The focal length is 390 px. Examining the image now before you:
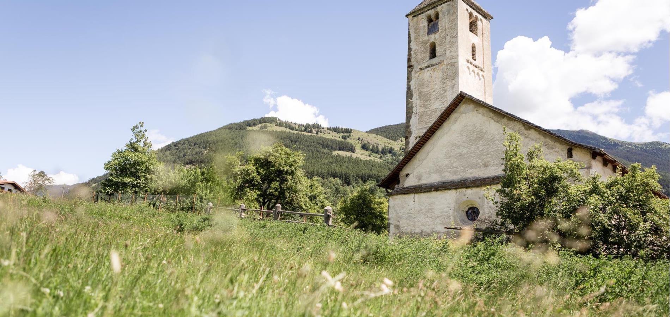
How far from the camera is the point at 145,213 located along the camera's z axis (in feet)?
62.8

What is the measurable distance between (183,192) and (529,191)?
48.3 meters

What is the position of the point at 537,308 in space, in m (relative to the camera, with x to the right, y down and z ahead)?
(2.43, 1.80, 4.69)

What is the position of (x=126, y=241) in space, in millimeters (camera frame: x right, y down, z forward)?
(-2106, 836, 3943)

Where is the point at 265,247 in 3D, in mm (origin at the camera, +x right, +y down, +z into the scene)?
(-1246, 1591, 6938)

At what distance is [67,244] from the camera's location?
344 centimetres

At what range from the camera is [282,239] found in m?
10.0

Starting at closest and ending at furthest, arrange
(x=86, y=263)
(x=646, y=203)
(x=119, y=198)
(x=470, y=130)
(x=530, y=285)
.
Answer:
(x=86, y=263)
(x=530, y=285)
(x=646, y=203)
(x=470, y=130)
(x=119, y=198)

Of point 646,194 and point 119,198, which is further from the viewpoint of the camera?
point 119,198

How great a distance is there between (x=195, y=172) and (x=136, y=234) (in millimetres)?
54199

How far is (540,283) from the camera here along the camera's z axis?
6895 mm

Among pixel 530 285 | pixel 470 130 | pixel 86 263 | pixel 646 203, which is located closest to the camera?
pixel 86 263

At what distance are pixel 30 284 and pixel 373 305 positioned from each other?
2414 mm

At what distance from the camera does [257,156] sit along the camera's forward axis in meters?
43.8

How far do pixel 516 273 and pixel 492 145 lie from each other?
34.7ft

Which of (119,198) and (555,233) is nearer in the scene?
(555,233)

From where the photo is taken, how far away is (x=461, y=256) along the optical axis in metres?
8.73

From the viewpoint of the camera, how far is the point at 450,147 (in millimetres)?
18422

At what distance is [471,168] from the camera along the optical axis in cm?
1731

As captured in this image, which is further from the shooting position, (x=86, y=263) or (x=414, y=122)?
(x=414, y=122)

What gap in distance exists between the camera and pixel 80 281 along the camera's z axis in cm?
245

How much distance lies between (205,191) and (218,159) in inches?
333

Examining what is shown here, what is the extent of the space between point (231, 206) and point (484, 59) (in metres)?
25.5
